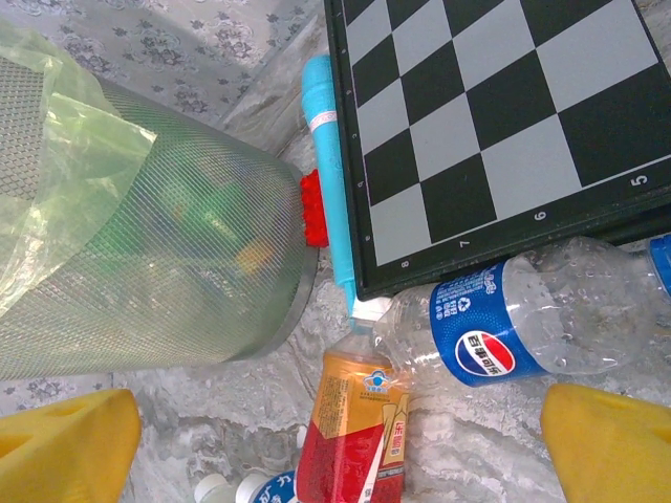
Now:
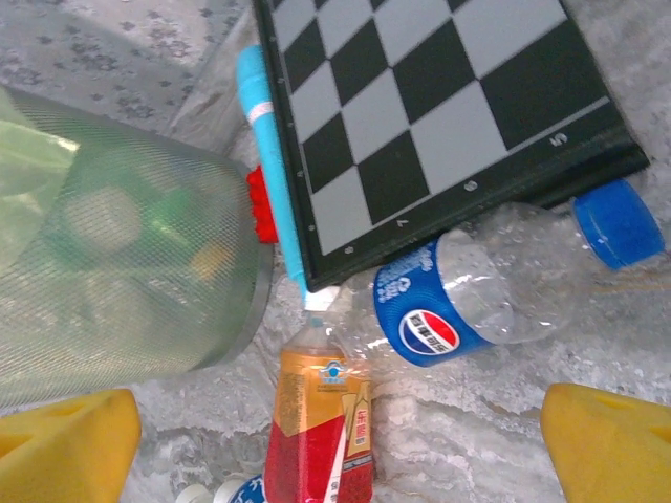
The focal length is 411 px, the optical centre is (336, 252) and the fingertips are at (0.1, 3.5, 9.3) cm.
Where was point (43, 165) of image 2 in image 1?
[125, 152]
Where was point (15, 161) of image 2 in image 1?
[101, 147]
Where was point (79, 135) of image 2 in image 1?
[155, 126]
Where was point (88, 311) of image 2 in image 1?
[145, 295]
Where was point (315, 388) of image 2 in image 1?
[358, 394]
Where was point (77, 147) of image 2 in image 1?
[154, 137]
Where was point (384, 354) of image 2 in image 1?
[433, 370]
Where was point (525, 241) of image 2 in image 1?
[595, 276]
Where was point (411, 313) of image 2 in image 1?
[469, 333]
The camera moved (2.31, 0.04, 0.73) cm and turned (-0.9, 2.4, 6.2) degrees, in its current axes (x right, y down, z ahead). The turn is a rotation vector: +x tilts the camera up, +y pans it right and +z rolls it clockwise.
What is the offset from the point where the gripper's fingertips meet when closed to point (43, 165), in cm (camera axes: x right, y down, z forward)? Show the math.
In image 1: (125, 152)
Lens distortion: small
With the camera's turn undone = (125, 152) rotated by (0.9, -2.4, -6.2) degrees = (92, 168)
Disparity in x = 92 - 43 = 49 px
Pixels from centre = 92 - 336 = -244 px
Depth = (focal length * move right - pixels from centre * move ahead) / disparity = (411 * 2.31 - (-244) * 0.73) / 49 = (949.41 - (-178.12)) / 49 = 1127.53 / 49 = 23.0 cm
Right of the camera: about -16.6 cm
Down from the camera: about -5.0 cm
Offset = (right, down, depth) - fingertips = (-16.6, -5.0, 23.0) - (0.1, 3.5, 9.3) = (-16.7, -8.5, 13.7) cm
Between the fingers? no
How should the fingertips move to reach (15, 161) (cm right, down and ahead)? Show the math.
In image 1: (101, 147)
Lens distortion: small
With the camera's turn undone = (101, 147) rotated by (0.9, -2.4, -6.2) degrees = (66, 165)
Disparity in x = 66 - 15 = 51 px
Pixels from centre = 66 - 336 = -270 px
Depth = (focal length * move right - pixels from centre * move ahead) / disparity = (411 * 2.31 - (-270) * 0.73) / 51 = (949.41 - (-197.1)) / 51 = 1146.51 / 51 = 22.5 cm
Right of the camera: about -17.9 cm
Down from the camera: about -5.0 cm
Offset = (right, down, depth) - fingertips = (-17.9, -5.0, 22.5) - (0.1, 3.5, 9.3) = (-18.0, -8.5, 13.2) cm
Between the fingers? no
